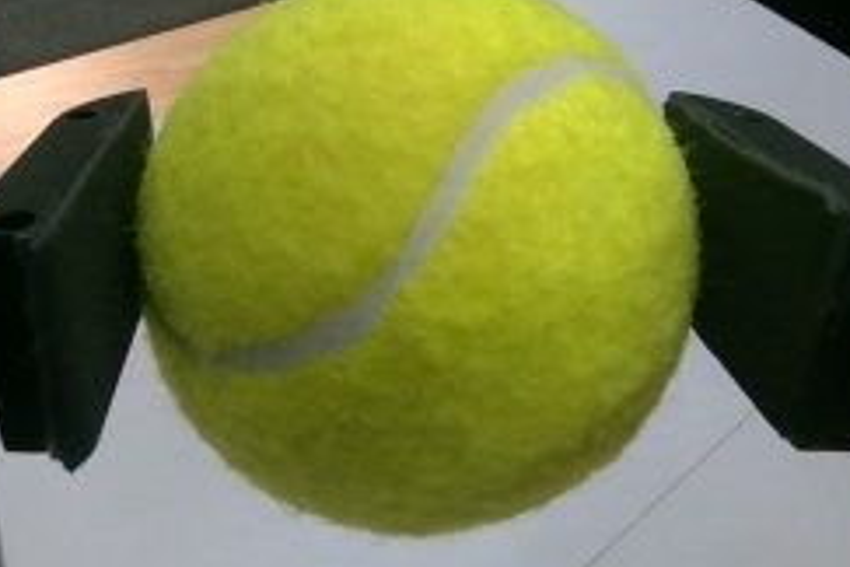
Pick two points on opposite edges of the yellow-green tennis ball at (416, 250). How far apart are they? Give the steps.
True span ≈ 6.5 cm
Endpoints: (145, 250), (694, 250)
Apparent span = 694 - 145 = 549 px
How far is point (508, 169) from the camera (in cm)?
7.5
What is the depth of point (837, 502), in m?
0.315
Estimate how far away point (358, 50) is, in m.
0.080
